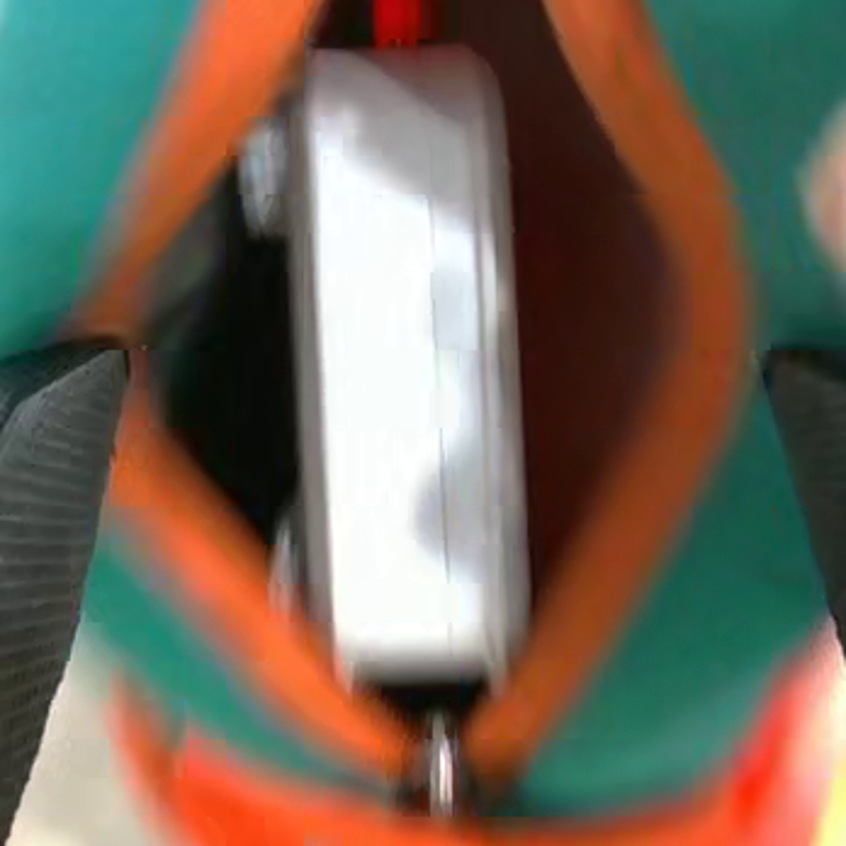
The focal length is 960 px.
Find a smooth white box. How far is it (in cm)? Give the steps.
Pixel: (407, 385)
Edge pixels: (393, 54), (420, 683)
Size in the image = √((420 - 393)² + (683 - 54)²) = 630 px
True size ≈ 7.4 cm
Depth = focal length · true size / size in the image = 960 · 7.4 / 630 = 11.3 cm
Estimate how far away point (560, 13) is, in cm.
9.3
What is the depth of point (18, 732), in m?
0.074
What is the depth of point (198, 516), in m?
0.115
